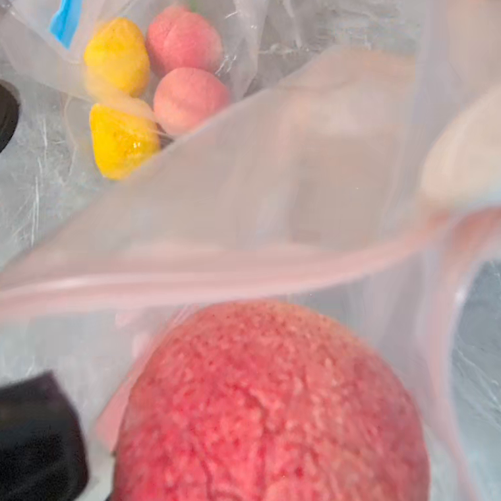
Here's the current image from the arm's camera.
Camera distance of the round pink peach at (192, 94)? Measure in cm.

36.3 centimeters

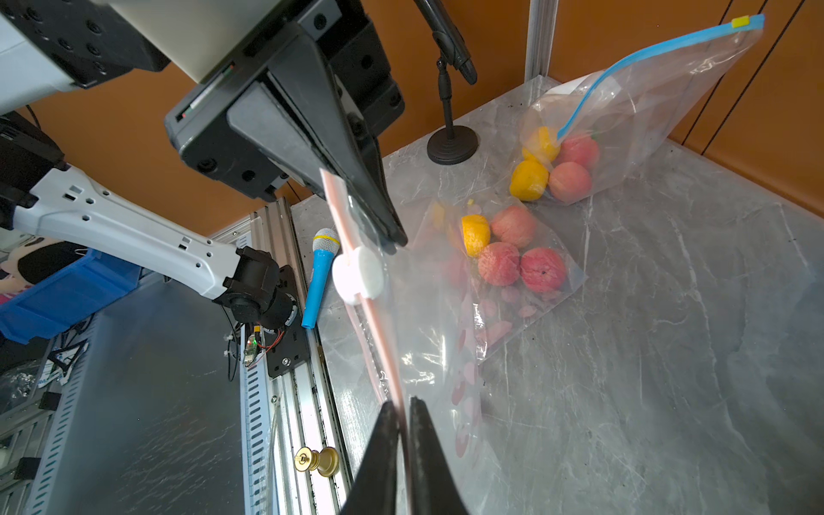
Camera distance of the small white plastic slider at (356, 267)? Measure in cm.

8.6 centimeters

